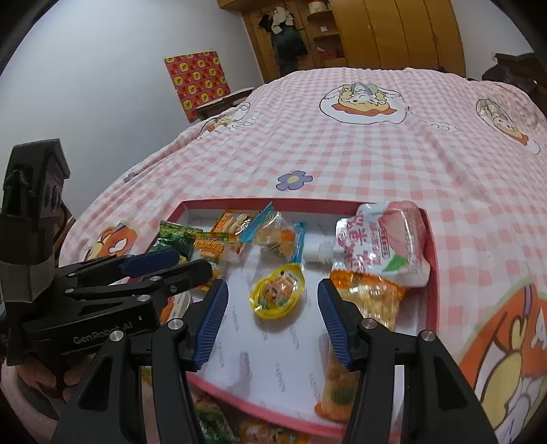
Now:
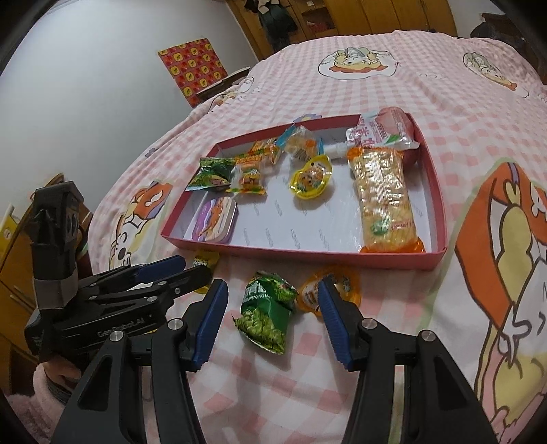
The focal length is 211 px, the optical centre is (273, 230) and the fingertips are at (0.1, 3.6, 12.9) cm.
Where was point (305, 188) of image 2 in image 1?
[267, 304]
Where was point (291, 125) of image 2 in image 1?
[269, 202]
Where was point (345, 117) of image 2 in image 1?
[338, 202]
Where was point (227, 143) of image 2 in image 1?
[195, 204]
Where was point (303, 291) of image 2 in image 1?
[246, 432]
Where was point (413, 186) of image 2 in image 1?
[404, 319]
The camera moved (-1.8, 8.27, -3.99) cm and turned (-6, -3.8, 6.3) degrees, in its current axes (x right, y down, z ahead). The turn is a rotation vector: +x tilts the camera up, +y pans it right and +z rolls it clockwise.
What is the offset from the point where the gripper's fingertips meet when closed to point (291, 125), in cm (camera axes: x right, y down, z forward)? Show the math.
In image 1: (269, 202)
Lens distortion: too large to triangulate
Depth ≈ 24.5 cm
Right of the camera ≈ 2.2 cm
Down from the camera ≈ -13.4 cm
Offset = (right, down, depth) - fingertips = (2.2, -13.4, 24.5) - (0.1, 3.6, 12.9) = (2.1, -17.0, 11.6) cm
Between the fingers? no
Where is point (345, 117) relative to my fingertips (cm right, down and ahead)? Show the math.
In image 1: (338, 202)
Lens distortion: too large to triangulate
Depth ≈ 21.1 cm
Right of the camera ≈ 8.4 cm
Down from the camera ≈ -13.2 cm
Offset = (right, down, depth) - fingertips = (8.4, -13.2, 21.1) - (0.1, 3.6, 12.9) = (8.3, -16.8, 8.2) cm
Between the fingers? no
